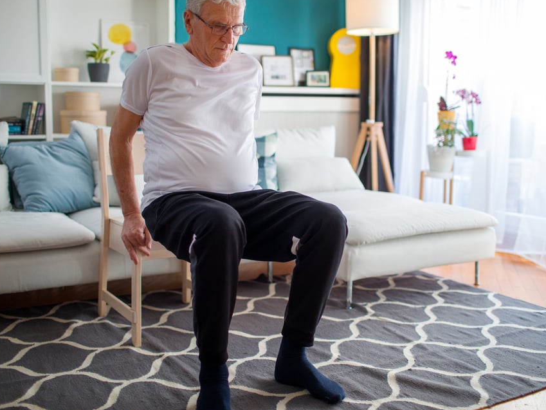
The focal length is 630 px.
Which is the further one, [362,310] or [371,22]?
[371,22]

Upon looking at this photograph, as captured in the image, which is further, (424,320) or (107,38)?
(107,38)

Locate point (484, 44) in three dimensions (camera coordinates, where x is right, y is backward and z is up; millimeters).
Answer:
(1289, -3834, 976)

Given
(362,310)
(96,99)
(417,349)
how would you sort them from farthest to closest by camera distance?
(96,99), (362,310), (417,349)

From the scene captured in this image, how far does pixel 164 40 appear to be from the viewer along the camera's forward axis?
3.88 meters

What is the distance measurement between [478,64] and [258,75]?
2351 millimetres

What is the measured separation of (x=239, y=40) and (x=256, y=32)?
0.55 feet

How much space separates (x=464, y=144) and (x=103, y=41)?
2.26 m

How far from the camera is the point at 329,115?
4.56 metres

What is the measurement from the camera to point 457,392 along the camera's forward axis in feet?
6.18

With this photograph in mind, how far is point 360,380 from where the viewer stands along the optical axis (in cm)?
197

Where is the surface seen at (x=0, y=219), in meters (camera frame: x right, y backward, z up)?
(-1.14, -2.68, -0.06)

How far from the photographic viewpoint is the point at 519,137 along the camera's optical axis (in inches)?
147

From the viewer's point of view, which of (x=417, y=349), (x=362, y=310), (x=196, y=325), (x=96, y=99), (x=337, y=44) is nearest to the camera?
(x=196, y=325)

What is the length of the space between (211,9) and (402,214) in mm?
1467

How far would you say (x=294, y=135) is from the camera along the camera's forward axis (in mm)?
3755

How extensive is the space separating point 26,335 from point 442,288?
6.15 feet

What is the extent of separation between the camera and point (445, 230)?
9.57ft

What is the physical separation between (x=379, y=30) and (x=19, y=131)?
7.53ft

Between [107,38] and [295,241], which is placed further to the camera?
[107,38]

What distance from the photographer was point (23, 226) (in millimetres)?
2541

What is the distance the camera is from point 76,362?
211 centimetres

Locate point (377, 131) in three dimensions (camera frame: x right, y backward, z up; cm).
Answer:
(68, -413, 48)
